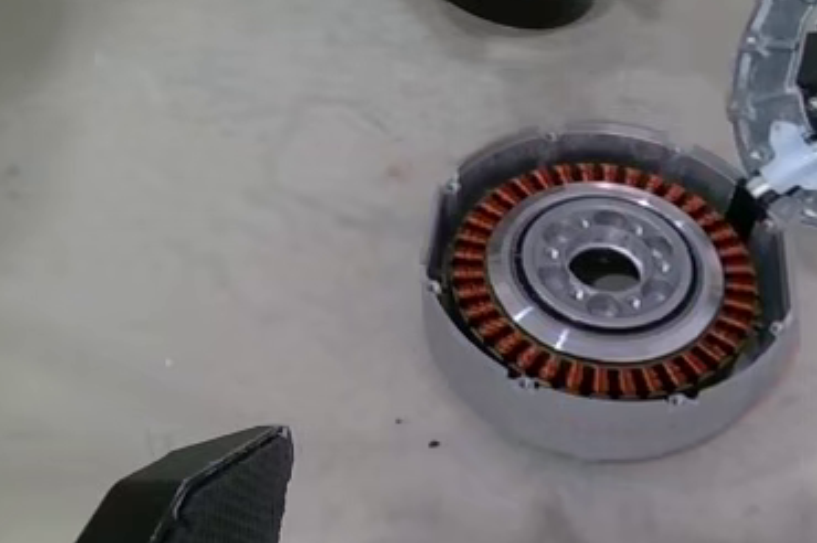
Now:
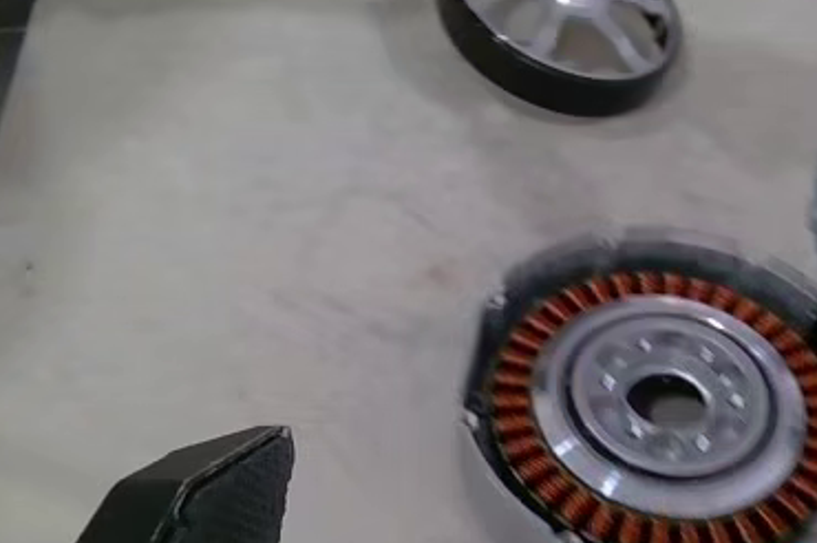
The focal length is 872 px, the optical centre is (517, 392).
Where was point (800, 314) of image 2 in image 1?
[720, 195]
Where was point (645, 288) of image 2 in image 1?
[585, 176]
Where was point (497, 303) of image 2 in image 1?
[453, 189]
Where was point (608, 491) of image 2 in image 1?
[557, 345]
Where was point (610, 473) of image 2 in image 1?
[559, 332]
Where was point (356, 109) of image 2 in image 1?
[313, 24]
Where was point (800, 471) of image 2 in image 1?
[719, 324]
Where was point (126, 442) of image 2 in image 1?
[122, 325]
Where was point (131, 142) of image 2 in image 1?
[99, 57]
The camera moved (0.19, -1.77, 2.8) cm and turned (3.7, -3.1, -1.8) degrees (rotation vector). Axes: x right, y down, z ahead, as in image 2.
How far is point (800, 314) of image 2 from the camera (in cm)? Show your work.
Same point in image 1: (720, 195)
Lens distortion: small
With the camera's turn undone = (720, 195) rotated by (-3.7, 3.1, 1.8) degrees = (773, 258)
Disparity in y = 258 - 314 = -56 px
Pixels from centre = 258 - 392 = -134 px
Depth = (focal length * move down - pixels from centre * move ahead) / disparity = (872 * (-1.77) - (-134) * 2.8) / (-56) = (-1543.44 - (-375.2)) / (-56) = -1168.24 / (-56) = 20.9 cm
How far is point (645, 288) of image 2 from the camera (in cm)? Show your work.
Same point in image 1: (585, 176)
Lens distortion: small
With the camera's turn undone = (585, 176) rotated by (-3.7, 3.1, 1.8) degrees = (637, 237)
Disparity in y = 237 - 288 = -51 px
Pixels from centre = 237 - 392 = -155 px
Depth = (focal length * move down - pixels from centre * move ahead) / disparity = (872 * (-1.77) - (-155) * 2.8) / (-51) = (-1543.44 - (-434)) / (-51) = -1109.44 / (-51) = 21.8 cm
